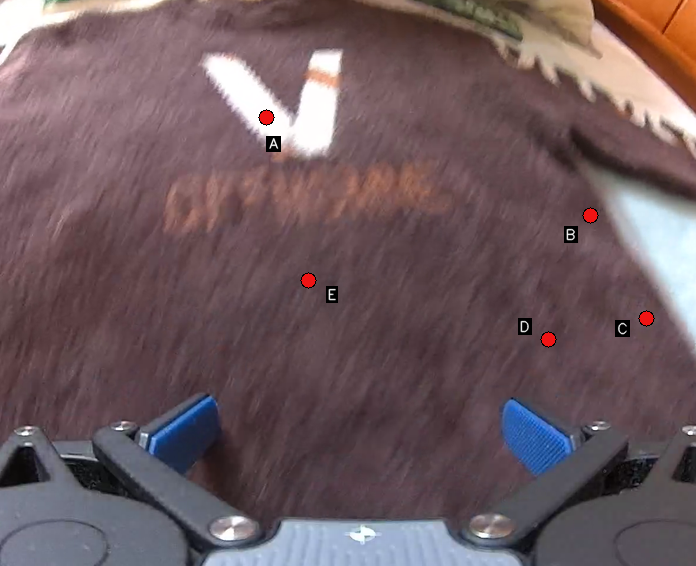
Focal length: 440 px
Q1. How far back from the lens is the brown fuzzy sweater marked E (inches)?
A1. 7.6 inches

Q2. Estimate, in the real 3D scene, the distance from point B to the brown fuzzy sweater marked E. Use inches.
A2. 8.0 inches

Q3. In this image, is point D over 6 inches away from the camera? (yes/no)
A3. Yes

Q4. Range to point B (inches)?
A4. 10.5 inches

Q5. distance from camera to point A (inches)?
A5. 10.0 inches

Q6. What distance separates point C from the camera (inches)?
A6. 9.0 inches

